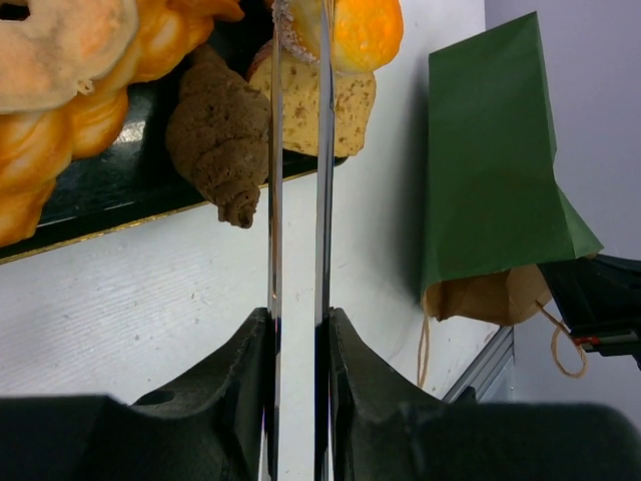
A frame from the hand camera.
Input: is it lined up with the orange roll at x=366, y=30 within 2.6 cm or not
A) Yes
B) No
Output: B
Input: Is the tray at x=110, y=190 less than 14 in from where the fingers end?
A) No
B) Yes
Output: B
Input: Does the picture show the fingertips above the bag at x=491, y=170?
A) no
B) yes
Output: A
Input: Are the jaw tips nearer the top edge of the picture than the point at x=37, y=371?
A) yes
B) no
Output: A
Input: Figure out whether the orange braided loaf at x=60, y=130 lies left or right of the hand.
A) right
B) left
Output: B
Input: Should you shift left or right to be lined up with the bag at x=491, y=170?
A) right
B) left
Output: A
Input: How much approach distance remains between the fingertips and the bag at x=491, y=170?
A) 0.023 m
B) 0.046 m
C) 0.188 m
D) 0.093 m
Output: C
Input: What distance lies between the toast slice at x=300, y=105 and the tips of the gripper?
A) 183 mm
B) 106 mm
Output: A
